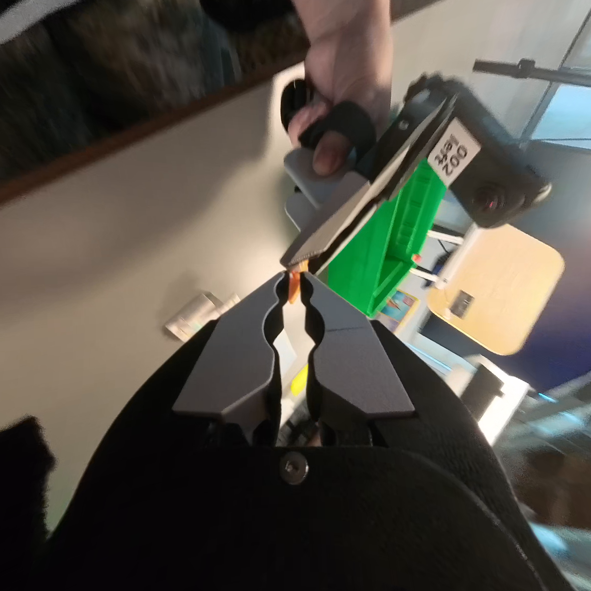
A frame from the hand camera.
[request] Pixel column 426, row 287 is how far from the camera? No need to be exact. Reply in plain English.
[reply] Pixel column 426, row 287 sits 182 centimeters from the camera.
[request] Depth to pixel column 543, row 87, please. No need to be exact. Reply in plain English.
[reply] Pixel column 543, row 87 appears at a camera distance of 190 centimeters.
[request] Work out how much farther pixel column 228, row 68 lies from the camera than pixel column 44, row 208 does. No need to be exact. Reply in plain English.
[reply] The extra depth of pixel column 228, row 68 over pixel column 44, row 208 is 25 centimeters.
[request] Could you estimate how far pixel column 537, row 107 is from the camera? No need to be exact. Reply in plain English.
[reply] The estimated depth of pixel column 537, row 107 from the camera is 199 centimeters.
